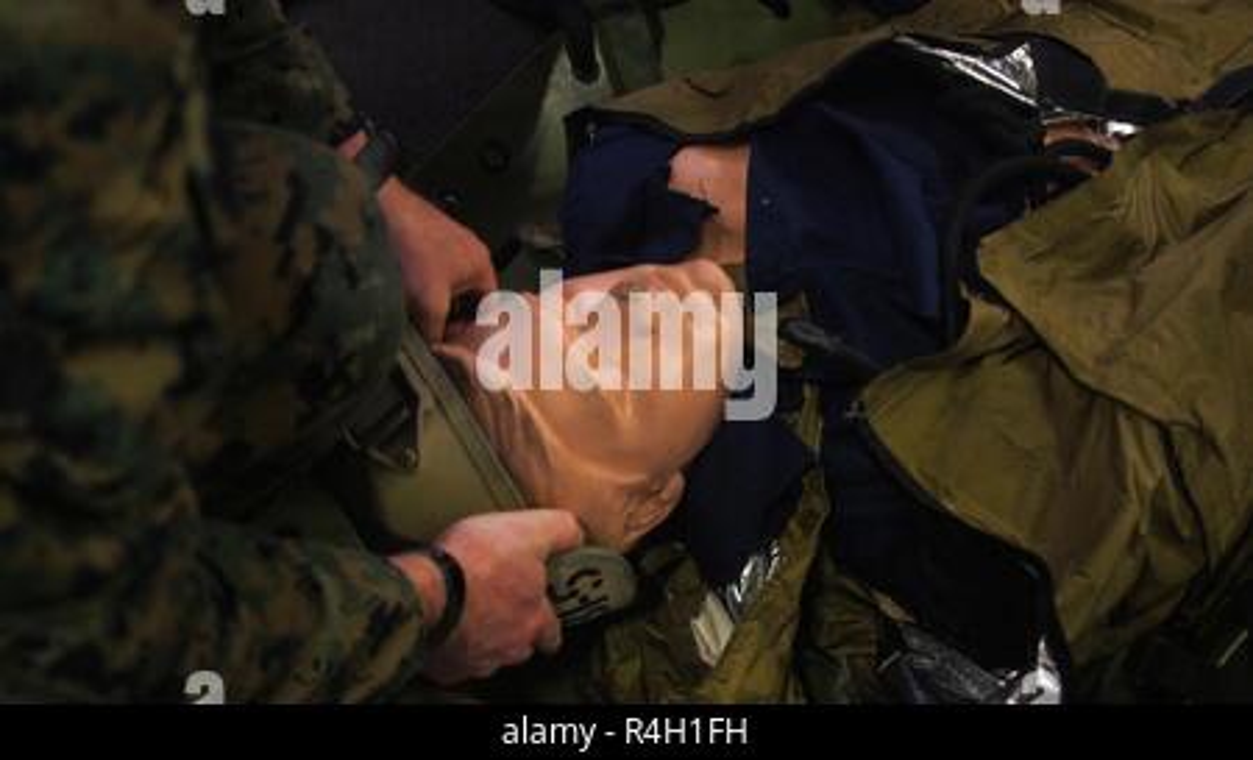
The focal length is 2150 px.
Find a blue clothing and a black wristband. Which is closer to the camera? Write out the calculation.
Blue clothing: pixel (850, 279), depth ~ 146.9 cm
Black wristband: pixel (449, 594), depth ~ 132.5 cm
Comparison: 132.5 < 146.9
Closer to the camera: black wristband
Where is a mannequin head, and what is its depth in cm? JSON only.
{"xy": [605, 421], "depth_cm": 141.8}
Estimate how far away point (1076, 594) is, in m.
1.41
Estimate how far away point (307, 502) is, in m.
1.37
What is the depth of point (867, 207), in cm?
149.4
